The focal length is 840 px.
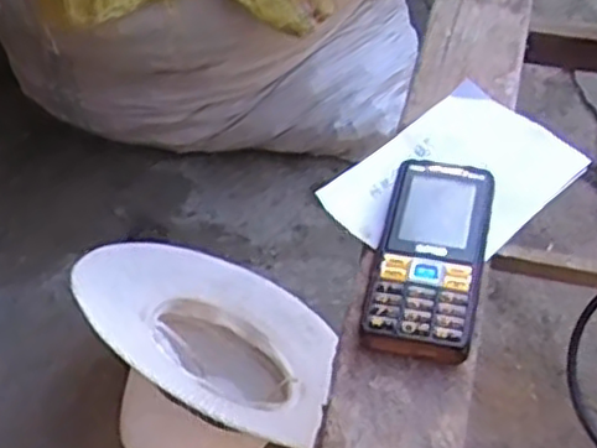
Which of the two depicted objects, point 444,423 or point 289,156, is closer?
point 444,423

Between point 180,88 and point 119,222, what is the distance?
200 mm

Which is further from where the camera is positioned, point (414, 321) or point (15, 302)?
point (15, 302)

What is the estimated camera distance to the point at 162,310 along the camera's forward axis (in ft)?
2.785

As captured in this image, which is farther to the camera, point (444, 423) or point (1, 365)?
point (1, 365)

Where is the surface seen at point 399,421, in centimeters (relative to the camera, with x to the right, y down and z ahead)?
(5.0, 9.7, 41.3)

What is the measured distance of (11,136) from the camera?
1250 mm

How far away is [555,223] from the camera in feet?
3.220

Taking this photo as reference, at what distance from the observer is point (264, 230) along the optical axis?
1069 mm

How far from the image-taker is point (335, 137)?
1.075 meters

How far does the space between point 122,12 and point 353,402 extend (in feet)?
1.688

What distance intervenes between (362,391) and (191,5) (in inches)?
22.30

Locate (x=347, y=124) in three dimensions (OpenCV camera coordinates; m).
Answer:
(0.063, -0.127, 1.068)

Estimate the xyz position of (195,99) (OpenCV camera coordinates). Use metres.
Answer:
(-0.129, -0.156, 1.055)

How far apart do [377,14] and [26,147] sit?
21.16 inches

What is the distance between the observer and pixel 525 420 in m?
0.846

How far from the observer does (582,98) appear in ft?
3.522

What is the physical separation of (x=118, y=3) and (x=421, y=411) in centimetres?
53.7

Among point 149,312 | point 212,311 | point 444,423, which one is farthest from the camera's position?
point 212,311

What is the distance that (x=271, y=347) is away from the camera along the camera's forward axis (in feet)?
2.962

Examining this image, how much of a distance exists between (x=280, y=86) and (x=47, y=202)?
1.188 feet

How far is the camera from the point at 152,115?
1.079 metres

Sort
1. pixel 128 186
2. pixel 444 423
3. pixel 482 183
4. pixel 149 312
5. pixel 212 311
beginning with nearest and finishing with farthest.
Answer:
pixel 444 423, pixel 482 183, pixel 149 312, pixel 212 311, pixel 128 186
